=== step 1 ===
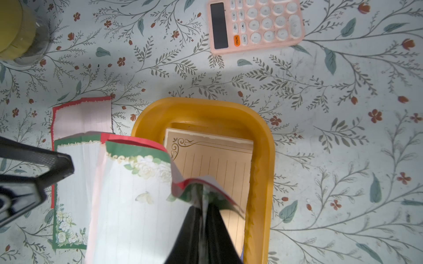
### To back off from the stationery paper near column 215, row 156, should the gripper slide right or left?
left

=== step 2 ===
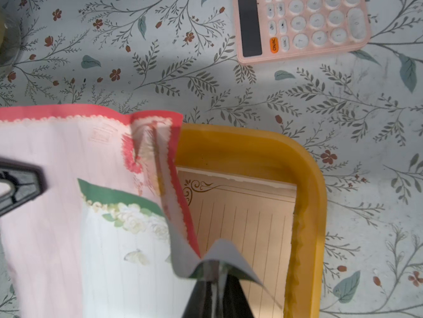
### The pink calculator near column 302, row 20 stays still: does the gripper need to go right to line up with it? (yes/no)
Yes

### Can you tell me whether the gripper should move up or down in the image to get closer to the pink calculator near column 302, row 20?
up

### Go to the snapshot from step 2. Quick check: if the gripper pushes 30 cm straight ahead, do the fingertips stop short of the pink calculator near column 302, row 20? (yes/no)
No

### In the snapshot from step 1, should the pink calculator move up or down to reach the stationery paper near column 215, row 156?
down

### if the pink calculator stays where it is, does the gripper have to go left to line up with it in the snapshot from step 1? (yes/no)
No

